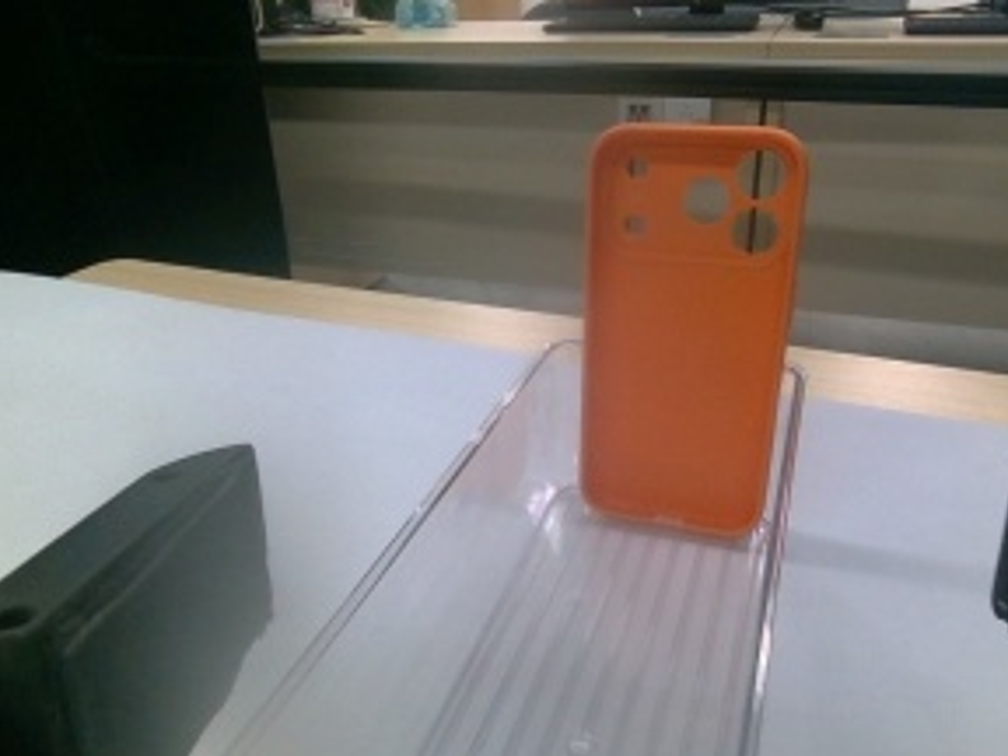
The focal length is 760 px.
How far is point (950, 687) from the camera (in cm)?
24.4
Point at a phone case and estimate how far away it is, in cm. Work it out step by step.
Pixel: (691, 330)
Opposite edges: (684, 529), (700, 123)
Apparent size = √((700 − 684)² + (529 − 123)²) = 406 px
Real size ≈ 15.4 cm
Distance = focal length × real size ÷ apparent size = 760 × 15.4 ÷ 406 = 28.8 cm
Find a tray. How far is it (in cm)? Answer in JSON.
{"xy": [607, 684], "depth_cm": 24.9}
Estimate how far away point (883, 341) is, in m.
1.685
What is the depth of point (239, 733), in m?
0.239
